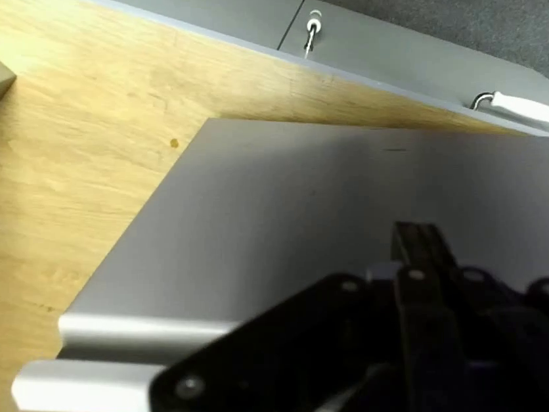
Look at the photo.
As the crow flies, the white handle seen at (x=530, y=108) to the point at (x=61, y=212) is 55.5 centimeters.
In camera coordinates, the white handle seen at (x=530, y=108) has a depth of 53.8 centimeters.
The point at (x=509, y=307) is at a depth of 10.3 centimeters.
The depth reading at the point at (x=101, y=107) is 51.3 centimeters.
